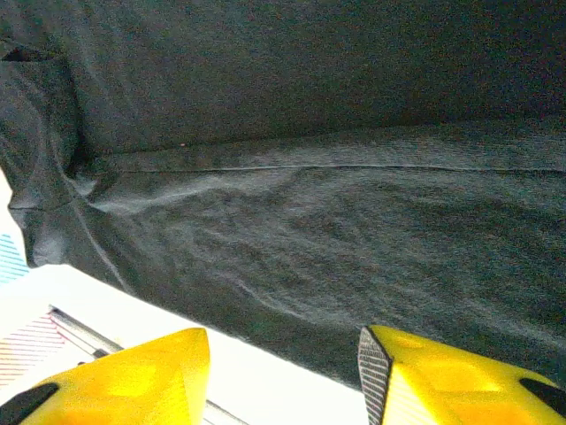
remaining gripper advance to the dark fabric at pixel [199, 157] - 4.3 inches.
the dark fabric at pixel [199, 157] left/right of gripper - Left.
